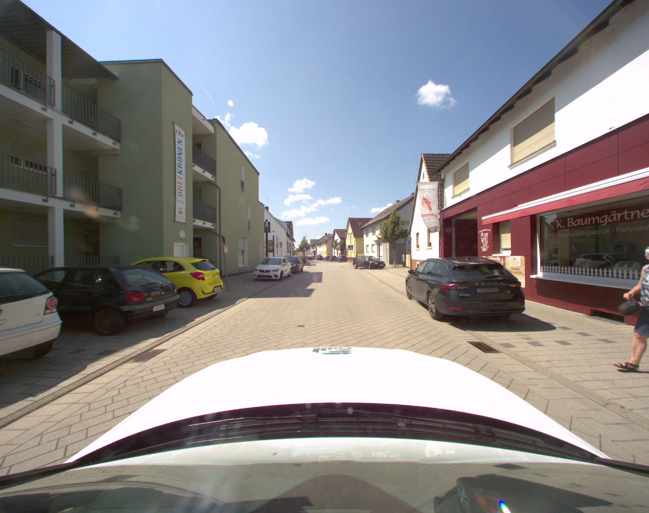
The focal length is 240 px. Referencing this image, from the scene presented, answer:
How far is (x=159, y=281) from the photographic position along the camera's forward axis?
5.61m

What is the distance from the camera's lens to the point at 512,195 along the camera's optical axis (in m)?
8.23

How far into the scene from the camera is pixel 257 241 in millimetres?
23061

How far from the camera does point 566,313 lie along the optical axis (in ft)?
18.9

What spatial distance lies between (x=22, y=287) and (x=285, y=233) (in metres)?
33.9

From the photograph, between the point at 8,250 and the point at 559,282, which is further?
the point at 8,250

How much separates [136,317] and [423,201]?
45.9ft

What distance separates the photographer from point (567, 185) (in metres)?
6.19

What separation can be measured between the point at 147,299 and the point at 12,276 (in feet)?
6.33

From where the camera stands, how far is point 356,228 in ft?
177

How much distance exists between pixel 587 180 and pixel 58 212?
1595cm

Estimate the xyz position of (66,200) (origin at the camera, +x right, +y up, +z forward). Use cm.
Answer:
(-962, 199, 891)

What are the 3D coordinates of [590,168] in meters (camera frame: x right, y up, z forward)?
(6.03, 1.97, 5.60)

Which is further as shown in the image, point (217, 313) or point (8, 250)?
point (8, 250)

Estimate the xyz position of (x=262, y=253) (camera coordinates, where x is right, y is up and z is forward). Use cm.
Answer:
(-670, 18, 2434)

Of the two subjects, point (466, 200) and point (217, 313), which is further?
point (466, 200)

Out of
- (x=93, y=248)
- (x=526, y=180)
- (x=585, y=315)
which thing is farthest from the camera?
(x=93, y=248)

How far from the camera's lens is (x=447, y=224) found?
1418cm

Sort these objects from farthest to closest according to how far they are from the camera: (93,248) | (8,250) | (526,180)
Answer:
(93,248) > (8,250) > (526,180)

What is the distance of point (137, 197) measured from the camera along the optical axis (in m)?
11.0

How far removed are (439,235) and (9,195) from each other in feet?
59.8

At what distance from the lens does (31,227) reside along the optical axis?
32.3 feet

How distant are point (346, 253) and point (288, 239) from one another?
21.1 m
